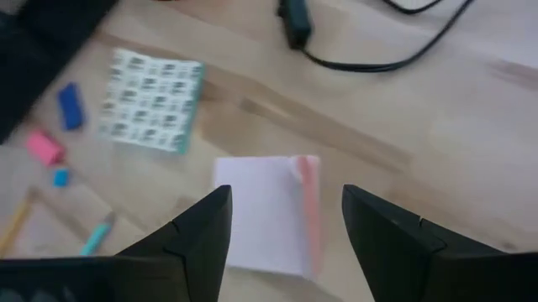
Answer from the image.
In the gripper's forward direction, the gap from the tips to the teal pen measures 92 mm.
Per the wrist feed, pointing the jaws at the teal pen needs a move down.
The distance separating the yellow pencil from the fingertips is 297 mm.
